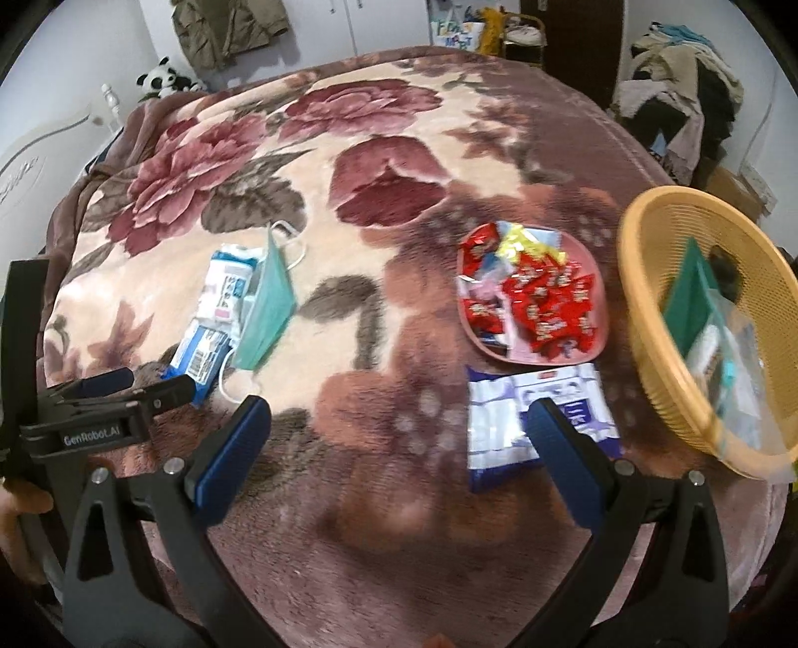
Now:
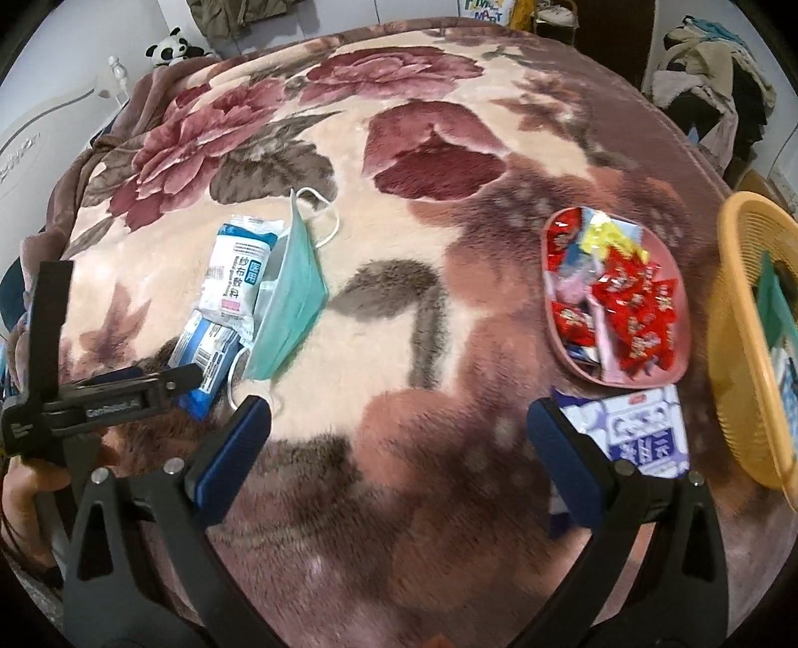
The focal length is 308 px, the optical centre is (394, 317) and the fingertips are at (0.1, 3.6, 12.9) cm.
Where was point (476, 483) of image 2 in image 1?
[404, 441]
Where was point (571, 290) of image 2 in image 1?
[483, 289]
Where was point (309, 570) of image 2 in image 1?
[278, 516]
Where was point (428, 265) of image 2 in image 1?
[370, 278]
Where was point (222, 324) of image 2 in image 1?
[215, 330]
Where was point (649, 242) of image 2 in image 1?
[567, 245]
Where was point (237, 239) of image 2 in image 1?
[227, 263]
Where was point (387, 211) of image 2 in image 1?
[343, 237]
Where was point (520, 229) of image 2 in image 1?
[447, 245]
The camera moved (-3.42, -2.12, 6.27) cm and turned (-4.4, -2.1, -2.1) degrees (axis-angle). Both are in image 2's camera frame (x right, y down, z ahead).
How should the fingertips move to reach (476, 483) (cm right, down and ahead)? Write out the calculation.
Match in image 1: (404, 441)
Lens distortion: too large to triangulate
Depth by eye ≈ 15.2 cm
Right of the camera ≈ 4.6 cm
Down from the camera ≈ 9.4 cm
Offset = (right, down, depth) − fingertips = (4.6, 9.4, 15.2) − (0.1, 3.6, 12.9) = (4.5, 5.8, 2.3) cm
Is that point where the fingertips would close? no
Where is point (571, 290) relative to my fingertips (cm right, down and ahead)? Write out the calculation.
Match in image 1: (483, 289)
Lens distortion: too large to triangulate
Depth by eye ≈ 18.0 cm
Right of the camera ≈ 11.8 cm
Down from the camera ≈ -1.8 cm
Offset = (right, down, depth) − fingertips = (11.8, -1.8, 18.0) − (0.1, 3.6, 12.9) = (11.7, -5.4, 5.1) cm
Is that point where the fingertips would close? no
